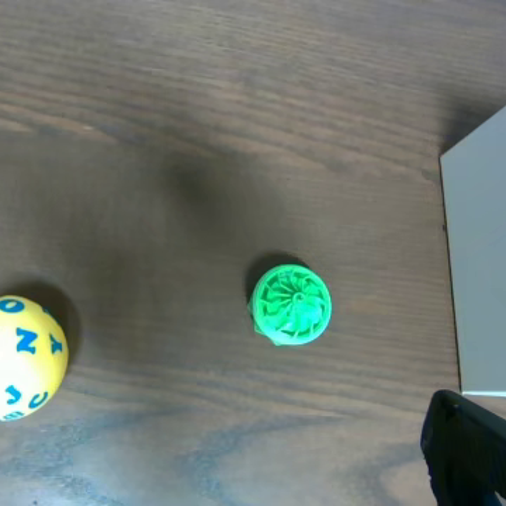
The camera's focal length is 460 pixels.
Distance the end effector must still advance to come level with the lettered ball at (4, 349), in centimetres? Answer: 11.3
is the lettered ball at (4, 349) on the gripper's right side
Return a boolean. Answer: false
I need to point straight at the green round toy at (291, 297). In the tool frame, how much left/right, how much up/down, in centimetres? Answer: right: 5.9, down: 8.1
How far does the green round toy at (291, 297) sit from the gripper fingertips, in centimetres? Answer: 20.5
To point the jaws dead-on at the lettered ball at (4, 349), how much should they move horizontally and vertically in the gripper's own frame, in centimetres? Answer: left: 9.8, down: 7.2
